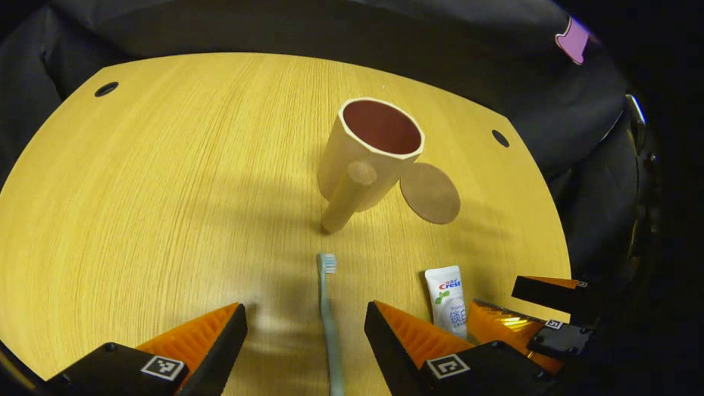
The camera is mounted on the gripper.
Question: The spot at (336,369) or the spot at (193,366): which one is nearer the camera?
Answer: the spot at (193,366)

Question: How much farther into the scene does the spot at (292,156) lie than the slim pale-green toothbrush near (329,328)? Report lengths in cm.
Answer: 9.2 cm

Question: From the viewpoint of this shot, is the spot at (315,179) under 10 cm away? Answer yes or no.
Answer: no

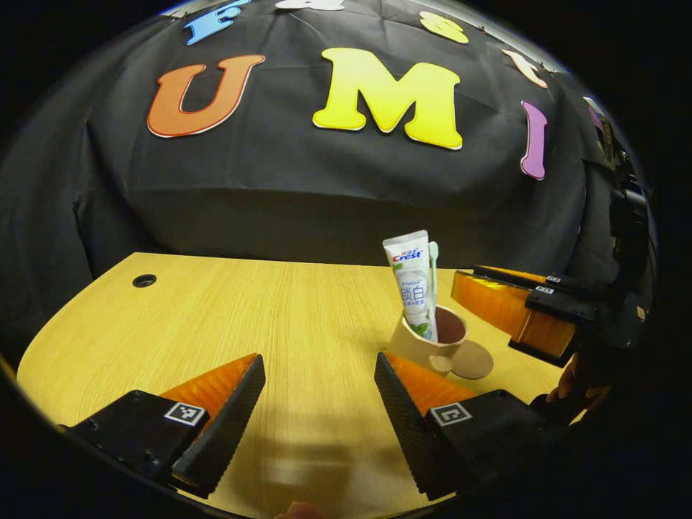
Question: The pale wood-grain desktop near (255,310) or the white plastic toothpaste tube near (411,277): which one is nearer the camera?
Answer: the white plastic toothpaste tube

Question: How much farther into the scene does the spot at (359,116) lie than the spot at (239,347)? Report lengths in cm.
Answer: 17.4 cm

Question: From the viewpoint of this shot, is the spot at (406,184) under 66 cm away? Answer yes or no.
Answer: yes

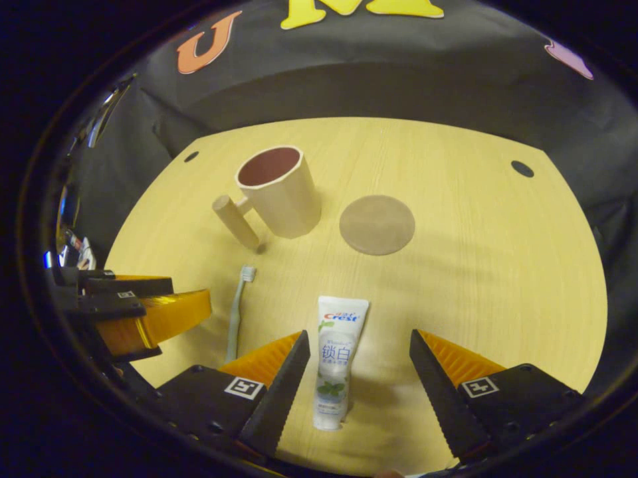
Question: The white toothpaste tube near (336,358) or the flat round brown coaster near (377,224): which one is nearer the camera?
Answer: the white toothpaste tube

Question: How much farther into the scene does the spot at (214,308) lie than the spot at (479,258)? Report lengths in cm.
Answer: 4.5 cm

Question: From the viewpoint of this shot, is the spot at (367,206) under 14 cm away? Answer yes or no.
Answer: no

